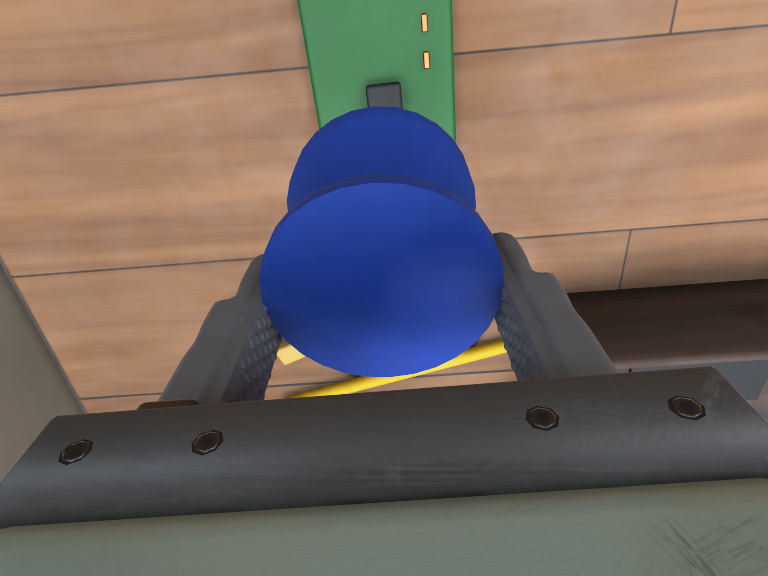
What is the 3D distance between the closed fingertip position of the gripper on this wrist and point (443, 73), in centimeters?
18.5

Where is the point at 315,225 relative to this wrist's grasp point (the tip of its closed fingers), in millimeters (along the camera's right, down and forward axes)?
(-17, -9, -45)

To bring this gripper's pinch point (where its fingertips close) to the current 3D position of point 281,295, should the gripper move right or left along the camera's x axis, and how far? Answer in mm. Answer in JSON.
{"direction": "left", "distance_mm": 29}

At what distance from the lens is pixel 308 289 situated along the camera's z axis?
0.131 meters

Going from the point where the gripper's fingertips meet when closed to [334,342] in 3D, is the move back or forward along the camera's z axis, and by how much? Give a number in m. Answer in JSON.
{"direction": "back", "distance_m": 0.020}

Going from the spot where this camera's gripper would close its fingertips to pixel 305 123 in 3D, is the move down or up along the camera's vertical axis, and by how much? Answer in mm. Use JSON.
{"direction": "up", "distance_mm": 103}

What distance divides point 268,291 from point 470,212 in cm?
5.9

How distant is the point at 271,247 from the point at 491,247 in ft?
0.188

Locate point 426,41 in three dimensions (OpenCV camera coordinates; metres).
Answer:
(0.026, -0.149, 0.284)

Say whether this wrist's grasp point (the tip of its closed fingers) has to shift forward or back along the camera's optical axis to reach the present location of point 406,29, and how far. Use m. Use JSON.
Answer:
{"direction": "forward", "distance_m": 0.117}

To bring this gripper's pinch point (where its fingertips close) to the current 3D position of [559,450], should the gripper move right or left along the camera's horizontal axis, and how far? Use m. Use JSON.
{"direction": "right", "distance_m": 0.024}

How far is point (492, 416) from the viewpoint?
0.232 ft

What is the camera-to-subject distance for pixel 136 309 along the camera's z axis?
0.388 m

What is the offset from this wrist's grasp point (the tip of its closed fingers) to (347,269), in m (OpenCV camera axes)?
(-0.010, 0.002, -0.037)

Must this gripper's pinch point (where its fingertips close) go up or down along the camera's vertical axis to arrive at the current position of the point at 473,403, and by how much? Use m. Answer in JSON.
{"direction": "down", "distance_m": 0.025}

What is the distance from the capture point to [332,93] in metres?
0.299

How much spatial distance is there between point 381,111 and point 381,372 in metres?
0.085

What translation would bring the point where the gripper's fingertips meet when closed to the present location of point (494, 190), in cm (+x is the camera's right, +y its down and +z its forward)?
(7.9, -6.3, 17.4)

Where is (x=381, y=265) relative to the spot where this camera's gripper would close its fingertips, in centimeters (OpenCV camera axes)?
(-0.1, 0.1, -3.8)

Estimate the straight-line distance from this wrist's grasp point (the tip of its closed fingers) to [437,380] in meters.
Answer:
0.284
